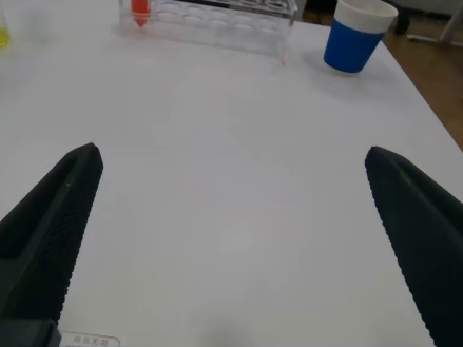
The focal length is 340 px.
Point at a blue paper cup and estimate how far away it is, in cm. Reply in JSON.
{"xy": [364, 15], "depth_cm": 43.0}
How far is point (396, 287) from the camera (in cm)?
26.0
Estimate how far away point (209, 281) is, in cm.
24.3
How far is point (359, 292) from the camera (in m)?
0.25
